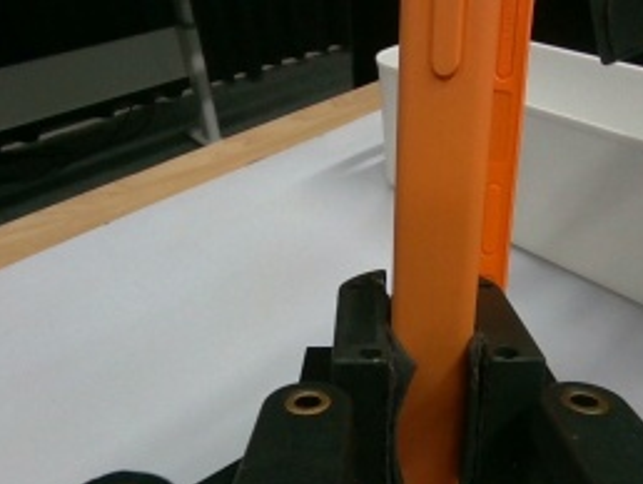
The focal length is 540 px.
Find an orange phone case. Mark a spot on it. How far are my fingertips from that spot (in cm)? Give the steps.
Where the fingertips would meet: pixel (413, 331), depth ≈ 11.2 cm
Orange phone case: pixel (449, 28), depth ≈ 7.0 cm
Ahead = object depth − fingertip depth = 7.0 − 11.2 = -4.2 cm
Right of the fingertips ≈ 0.1 cm
Down from the fingertips ≈ -4.2 cm
Distance = √(ahead² + right² + down²) = √((-4.2)² + 0.1² + (-4.2)²) = 5.9 cm
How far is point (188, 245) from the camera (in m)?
0.361
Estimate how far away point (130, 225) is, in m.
0.380
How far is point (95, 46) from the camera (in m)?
1.489
